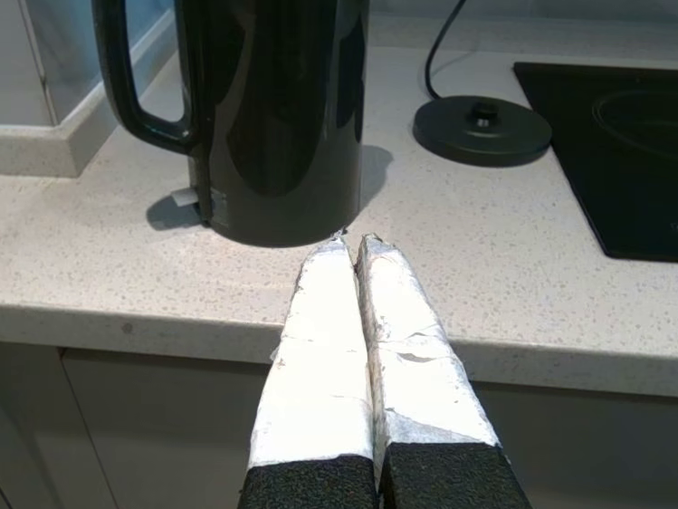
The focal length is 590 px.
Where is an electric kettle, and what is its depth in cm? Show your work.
Location: (273, 90)
Edge pixels: (109, 101), (364, 101)
Span in the image = 364 − 109 = 255 px
True span ≈ 16.7 cm
Depth = focal length × true span / span in the image = 590 × 16.7 / 255 = 38.6 cm
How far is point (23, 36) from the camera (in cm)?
48.5
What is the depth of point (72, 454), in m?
0.51
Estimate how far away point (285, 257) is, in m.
0.44
